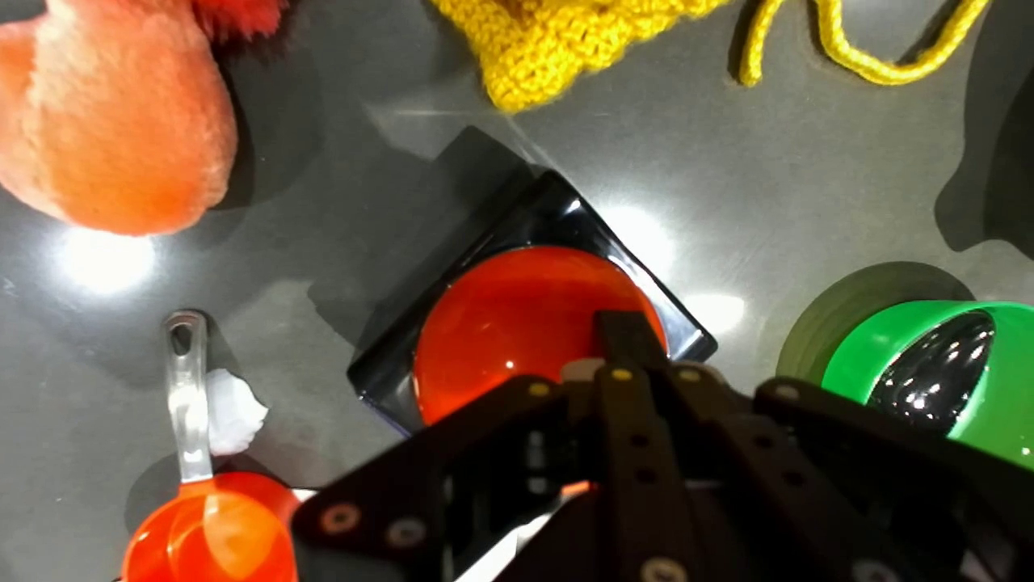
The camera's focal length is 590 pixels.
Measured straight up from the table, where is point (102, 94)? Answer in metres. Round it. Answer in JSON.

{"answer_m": 0.07}

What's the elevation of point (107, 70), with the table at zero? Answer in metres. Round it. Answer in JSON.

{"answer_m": 0.07}

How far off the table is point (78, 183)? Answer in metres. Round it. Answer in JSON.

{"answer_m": 0.07}

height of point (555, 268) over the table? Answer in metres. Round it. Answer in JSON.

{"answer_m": 0.10}

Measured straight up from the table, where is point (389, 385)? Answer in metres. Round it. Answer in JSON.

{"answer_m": 0.07}

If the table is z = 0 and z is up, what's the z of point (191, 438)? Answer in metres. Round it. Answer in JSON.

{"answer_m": 0.02}

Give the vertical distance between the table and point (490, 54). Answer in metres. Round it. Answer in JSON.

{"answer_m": 0.02}

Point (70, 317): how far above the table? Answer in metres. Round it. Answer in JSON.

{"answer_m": 0.00}

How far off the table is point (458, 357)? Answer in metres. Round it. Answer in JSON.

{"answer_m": 0.11}

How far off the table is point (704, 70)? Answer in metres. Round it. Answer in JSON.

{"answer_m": 0.00}

